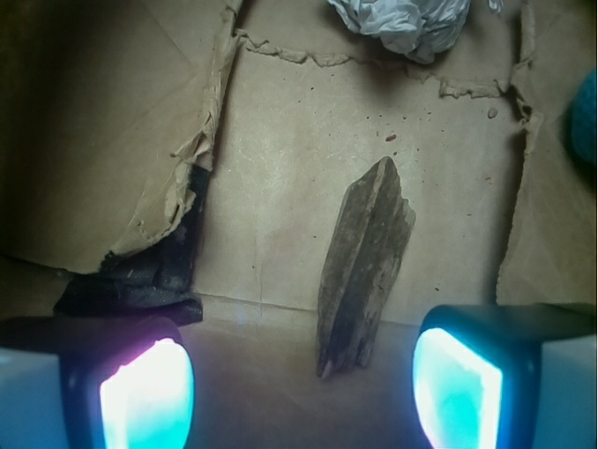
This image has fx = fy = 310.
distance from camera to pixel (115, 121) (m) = 0.114
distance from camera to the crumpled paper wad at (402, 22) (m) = 0.078
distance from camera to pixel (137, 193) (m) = 0.111
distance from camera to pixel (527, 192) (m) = 0.101
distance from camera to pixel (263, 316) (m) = 0.107
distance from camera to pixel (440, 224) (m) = 0.105
